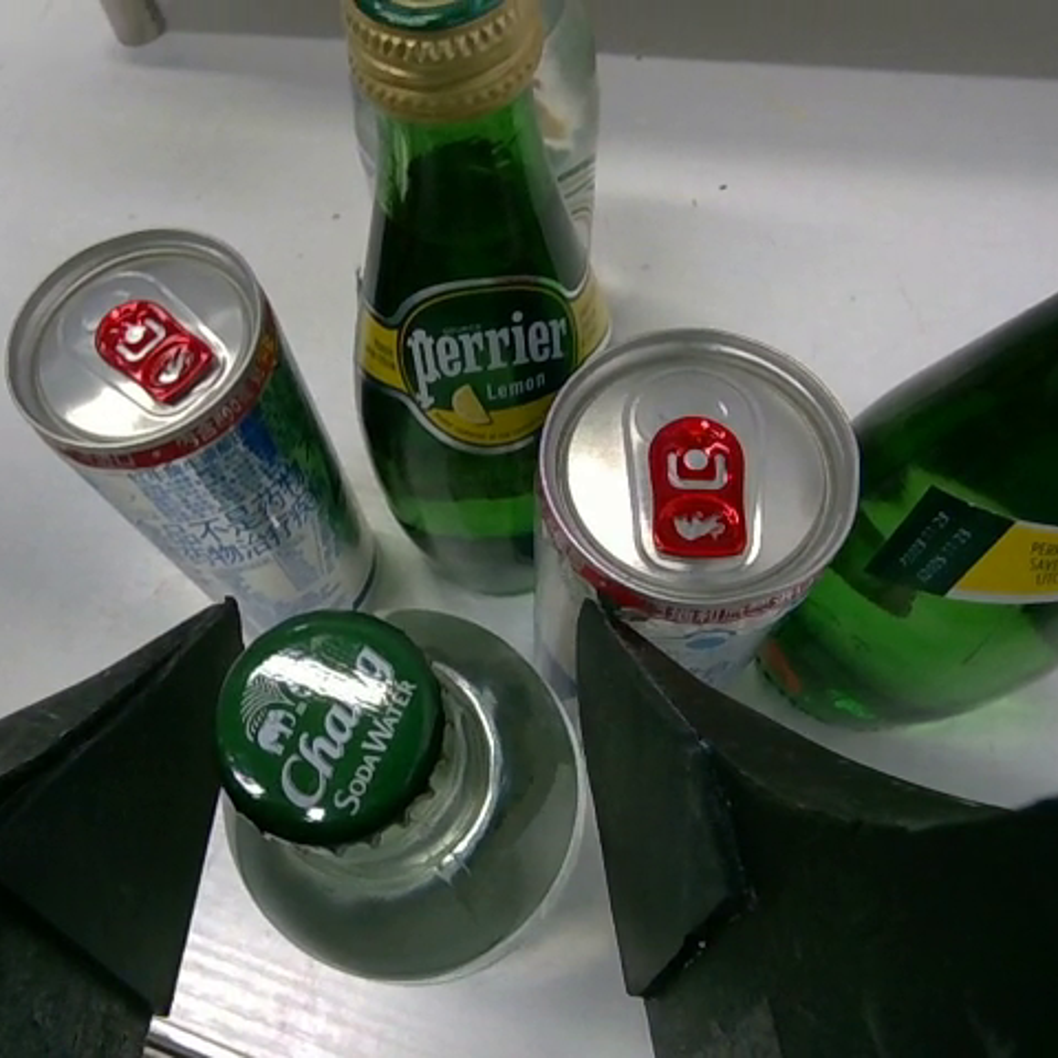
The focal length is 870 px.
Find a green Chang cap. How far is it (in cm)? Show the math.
Position in the image: (358, 739)
Endpoints: (330, 611), (330, 847)
Size in pixels = 847 - 611 = 236 px
Real size ≈ 2.6 cm
Depth = focal length × real size / size in pixels = 870 × 2.6 / 236 = 9.6 cm
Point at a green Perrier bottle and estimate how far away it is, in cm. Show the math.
Position in the image: (474, 331)
Endpoints: (360, 299), (598, 292)
Size in pixels = √((598 - 360)² + (299 - 292)²) = 238 px
Real size ≈ 4.8 cm
Depth = focal length × real size / size in pixels = 870 × 4.8 / 238 = 17.5 cm
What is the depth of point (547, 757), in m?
0.131
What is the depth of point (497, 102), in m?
0.128
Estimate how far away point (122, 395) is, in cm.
16.1
